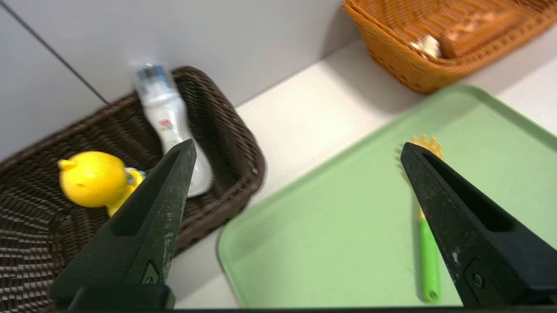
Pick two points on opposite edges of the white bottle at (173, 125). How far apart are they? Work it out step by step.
True span ≈ 15.2 cm
Opposite edges: (144, 65), (205, 191)
Apparent span = √((205 − 144)² + (191 − 65)²) = 140 px
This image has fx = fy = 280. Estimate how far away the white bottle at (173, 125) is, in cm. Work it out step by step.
Depth = focal length × true span ÷ apparent span = 280 × 15.2 ÷ 140 = 30.4 cm
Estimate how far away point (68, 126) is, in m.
0.319
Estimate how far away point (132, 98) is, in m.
0.329
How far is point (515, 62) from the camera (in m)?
0.379
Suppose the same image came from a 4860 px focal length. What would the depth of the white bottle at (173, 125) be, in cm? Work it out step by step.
Depth = focal length × true span ÷ apparent span = 4860 × 15.2 ÷ 140 = 527.7 cm
